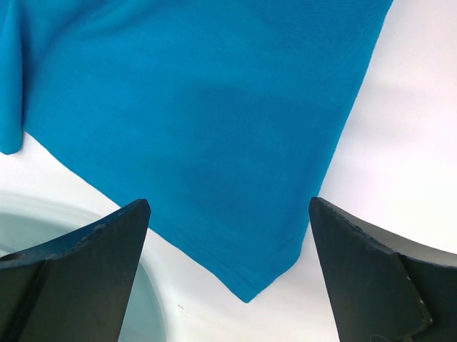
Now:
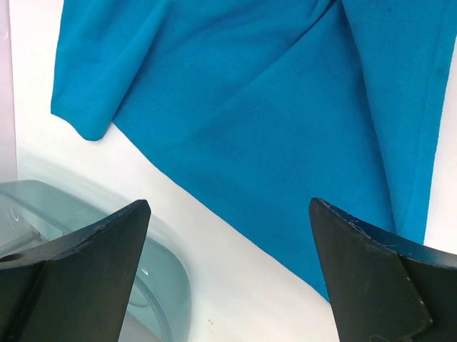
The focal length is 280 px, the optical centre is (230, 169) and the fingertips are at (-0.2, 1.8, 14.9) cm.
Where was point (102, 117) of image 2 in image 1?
[9, 128]
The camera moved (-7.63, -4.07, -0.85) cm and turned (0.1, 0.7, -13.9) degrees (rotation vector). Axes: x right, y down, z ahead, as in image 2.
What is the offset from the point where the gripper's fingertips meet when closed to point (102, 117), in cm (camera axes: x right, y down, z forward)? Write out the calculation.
Match in image 1: (9, 128)
Lens distortion: small
Corrected for the turn = (9, 128) rotated by (-0.1, -0.7, 13.9) degrees = (20, 75)
Shift in x = 20 − 102 = -82 px
Pixels from centre = 20 − 230 = -210 px
Depth = (focal length × move right − pixels from centre × move ahead) / shift = (280 × (-7.63) − (-210) × (-0.85)) / (-82) = (-2136.4 − 178.5) / (-82) = -2314.9 / (-82) = 28.2 cm
Right of the camera = (x − centre x) × depth / focal length = (102 − 230) × 28.2 / 280 = -12.9 cm
Down from the camera = (y − centre y) × depth / focal length = (117 − 169) × 28.2 / 280 = -5.2 cm
Offset = (right, down, depth) − fingertips = (-12.9, -5.2, 28.2) − (-0.2, 1.8, 14.9) = (-12.7, -7.0, 13.3) cm
Between the fingers? no
